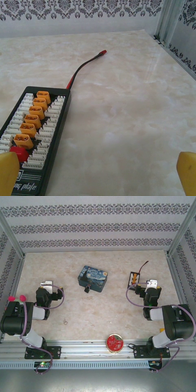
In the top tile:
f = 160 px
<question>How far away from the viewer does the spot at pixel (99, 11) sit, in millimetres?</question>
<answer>Somewhere near 416 millimetres.</answer>
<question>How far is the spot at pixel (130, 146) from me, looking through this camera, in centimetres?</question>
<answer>The spot at pixel (130, 146) sits about 19.5 centimetres away.</answer>
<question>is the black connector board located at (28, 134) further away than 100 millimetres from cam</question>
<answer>yes</answer>
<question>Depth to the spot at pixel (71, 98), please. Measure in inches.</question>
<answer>9.9 inches.</answer>
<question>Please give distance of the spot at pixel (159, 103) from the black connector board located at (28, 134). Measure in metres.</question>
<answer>Estimated: 0.191 metres.</answer>
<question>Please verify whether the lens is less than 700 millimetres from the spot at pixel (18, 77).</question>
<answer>yes</answer>
